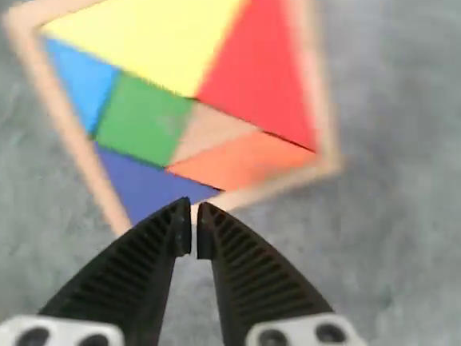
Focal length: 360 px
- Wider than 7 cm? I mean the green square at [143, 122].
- No
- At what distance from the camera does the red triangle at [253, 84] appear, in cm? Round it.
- Approx. 17 cm
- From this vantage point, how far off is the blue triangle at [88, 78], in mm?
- Approx. 162 mm
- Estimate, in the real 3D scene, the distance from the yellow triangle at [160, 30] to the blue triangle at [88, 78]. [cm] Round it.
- Approx. 4 cm
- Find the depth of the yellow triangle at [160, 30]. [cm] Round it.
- Approx. 16 cm
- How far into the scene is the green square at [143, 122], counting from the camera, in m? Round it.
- Approx. 0.17 m
